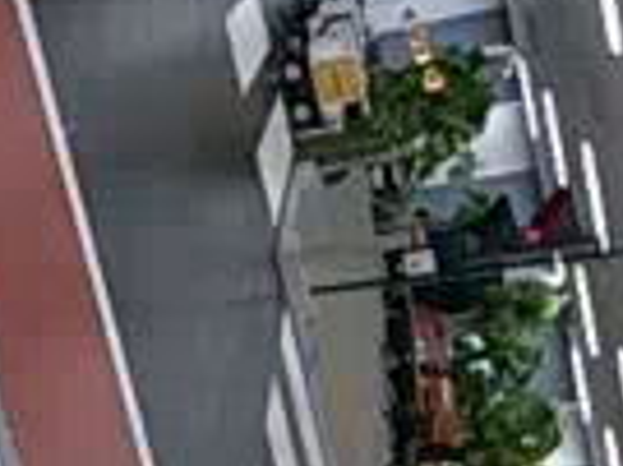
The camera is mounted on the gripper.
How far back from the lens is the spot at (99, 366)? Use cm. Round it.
Approx. 311 cm.
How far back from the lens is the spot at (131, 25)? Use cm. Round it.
Approx. 425 cm.
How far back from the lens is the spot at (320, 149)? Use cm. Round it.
Approx. 892 cm.
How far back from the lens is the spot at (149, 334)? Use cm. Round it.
Approx. 376 cm.
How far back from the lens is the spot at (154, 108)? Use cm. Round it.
Approx. 437 cm.
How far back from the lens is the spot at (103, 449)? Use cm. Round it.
Approx. 306 cm.
